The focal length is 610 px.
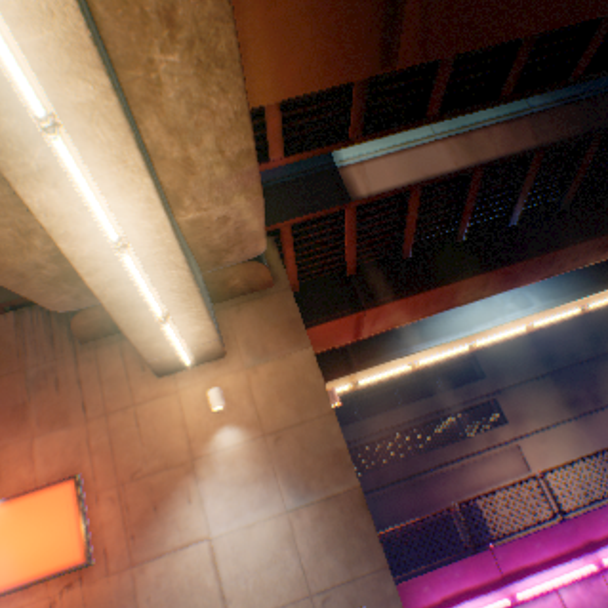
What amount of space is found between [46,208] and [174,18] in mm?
2794

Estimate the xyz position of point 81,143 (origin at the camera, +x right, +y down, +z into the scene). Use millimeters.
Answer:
(-2453, -1785, 6680)

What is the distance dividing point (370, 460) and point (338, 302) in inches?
889

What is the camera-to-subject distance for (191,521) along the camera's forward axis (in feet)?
39.3

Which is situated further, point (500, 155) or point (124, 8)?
point (500, 155)

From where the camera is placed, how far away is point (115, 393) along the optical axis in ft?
43.0

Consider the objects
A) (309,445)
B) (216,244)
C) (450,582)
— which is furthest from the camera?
(450,582)

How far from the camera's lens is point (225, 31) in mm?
6677

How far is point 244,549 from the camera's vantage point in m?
11.7

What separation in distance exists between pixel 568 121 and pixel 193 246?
11.0m

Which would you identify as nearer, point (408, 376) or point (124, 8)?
point (124, 8)

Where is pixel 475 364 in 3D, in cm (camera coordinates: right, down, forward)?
(1121, 385, 3980)

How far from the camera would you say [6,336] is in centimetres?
1374

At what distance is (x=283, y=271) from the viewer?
14.2 m

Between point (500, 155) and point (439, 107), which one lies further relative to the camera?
point (500, 155)

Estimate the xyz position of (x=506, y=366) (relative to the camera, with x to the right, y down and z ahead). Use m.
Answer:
(12.93, 3.89, 38.95)

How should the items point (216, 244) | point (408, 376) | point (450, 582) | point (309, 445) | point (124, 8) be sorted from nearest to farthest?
point (124, 8), point (216, 244), point (309, 445), point (450, 582), point (408, 376)

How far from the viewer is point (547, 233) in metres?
18.4

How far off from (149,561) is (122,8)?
9652mm

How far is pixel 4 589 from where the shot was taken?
1145cm

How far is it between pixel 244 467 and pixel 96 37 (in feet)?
28.9

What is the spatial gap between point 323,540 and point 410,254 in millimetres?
9124

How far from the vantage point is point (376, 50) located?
8.75 meters
